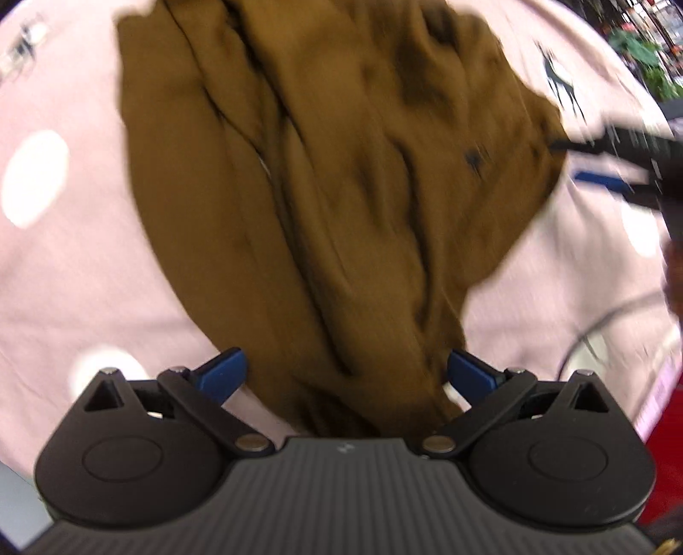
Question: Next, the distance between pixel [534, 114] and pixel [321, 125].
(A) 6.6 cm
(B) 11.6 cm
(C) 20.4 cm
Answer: C

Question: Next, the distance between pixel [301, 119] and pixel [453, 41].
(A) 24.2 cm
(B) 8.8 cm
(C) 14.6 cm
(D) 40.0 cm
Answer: C

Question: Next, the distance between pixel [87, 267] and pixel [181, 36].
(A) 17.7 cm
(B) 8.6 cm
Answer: A

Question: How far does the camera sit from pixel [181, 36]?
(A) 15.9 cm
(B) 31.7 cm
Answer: A

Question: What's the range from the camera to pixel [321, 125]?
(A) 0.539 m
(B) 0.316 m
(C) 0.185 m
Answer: C

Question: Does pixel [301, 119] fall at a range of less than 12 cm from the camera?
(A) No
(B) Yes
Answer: A

